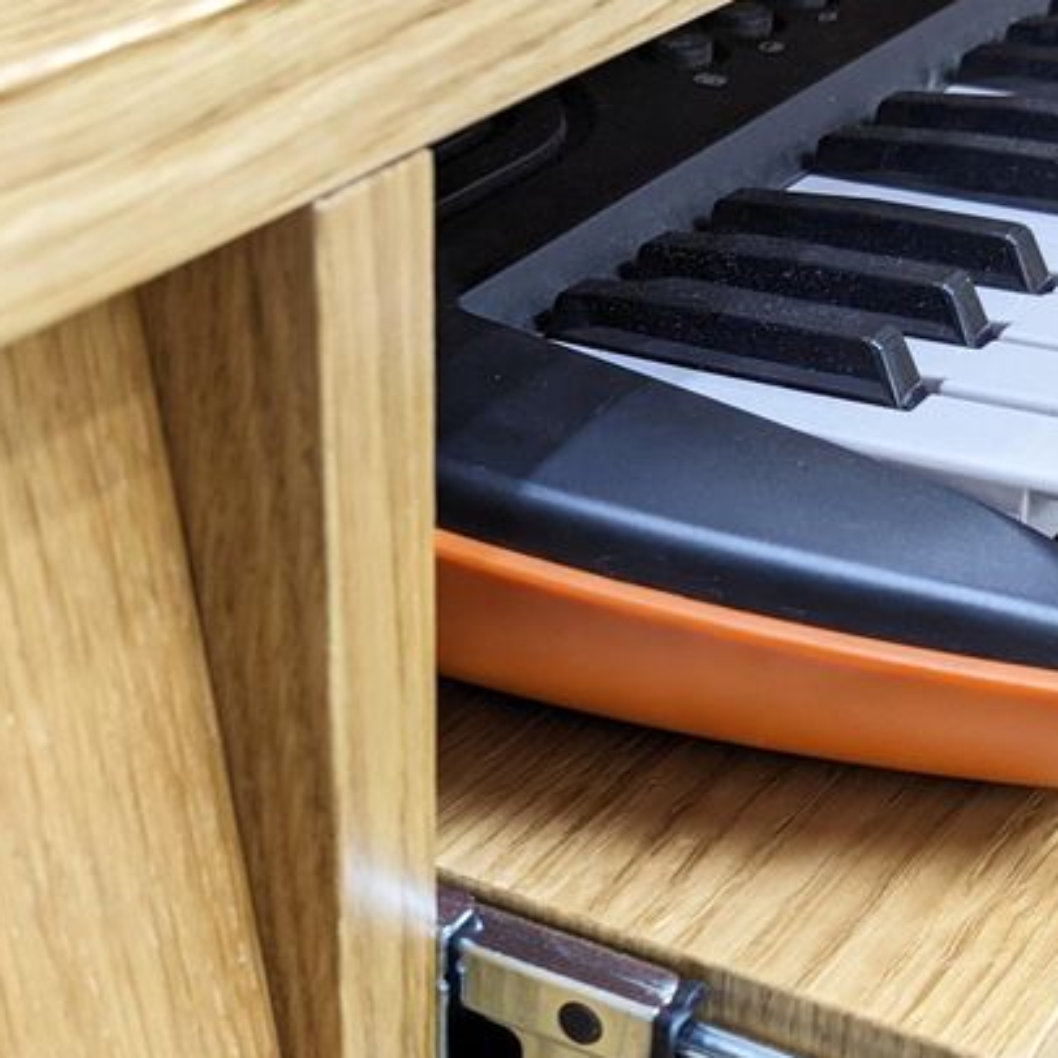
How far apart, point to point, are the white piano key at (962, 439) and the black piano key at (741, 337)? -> I'd say 6.0 centimetres.
